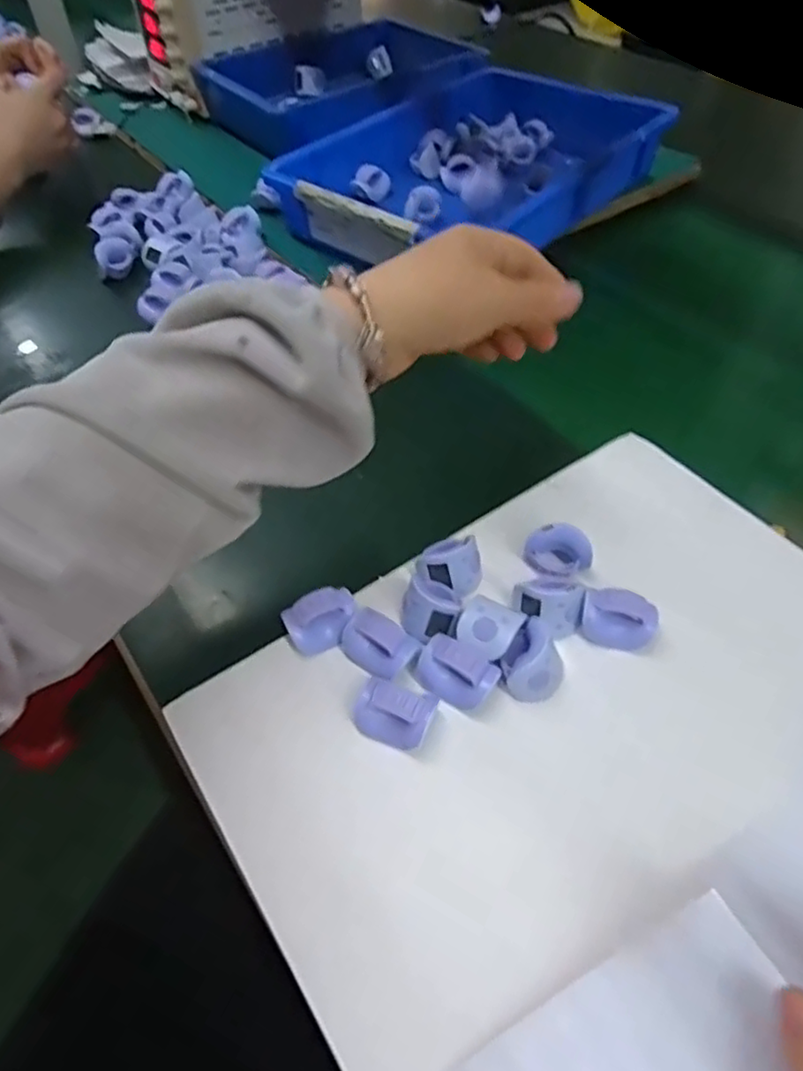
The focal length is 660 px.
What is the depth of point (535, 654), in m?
0.344
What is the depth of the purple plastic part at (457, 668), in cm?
35.5
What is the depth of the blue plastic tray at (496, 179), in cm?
66.1
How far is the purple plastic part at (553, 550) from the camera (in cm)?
40.7
